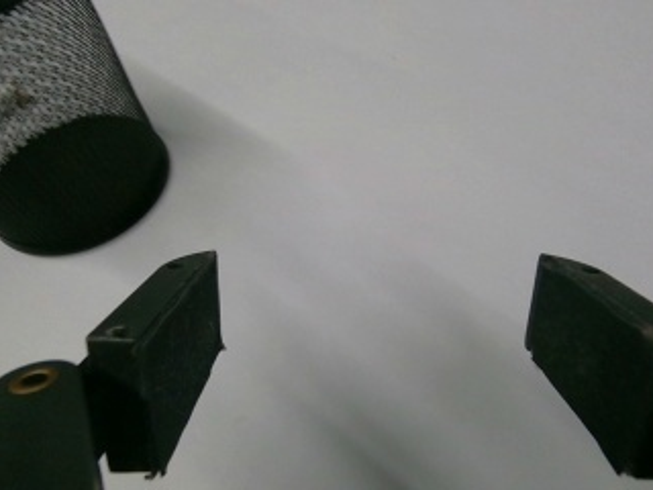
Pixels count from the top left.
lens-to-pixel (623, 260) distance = 17.6 centimetres
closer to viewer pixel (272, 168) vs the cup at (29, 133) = The cup at (29, 133)
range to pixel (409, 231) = 18.9 centimetres
